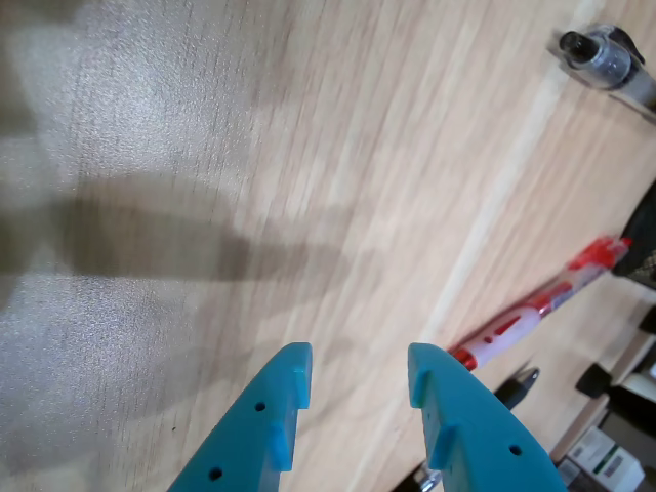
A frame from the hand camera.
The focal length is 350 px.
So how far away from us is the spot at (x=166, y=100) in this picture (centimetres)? About 10.6 cm
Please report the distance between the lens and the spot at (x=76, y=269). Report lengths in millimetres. About 112 mm
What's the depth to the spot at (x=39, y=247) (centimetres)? About 10.4 cm
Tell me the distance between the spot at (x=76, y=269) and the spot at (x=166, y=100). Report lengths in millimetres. About 59 mm
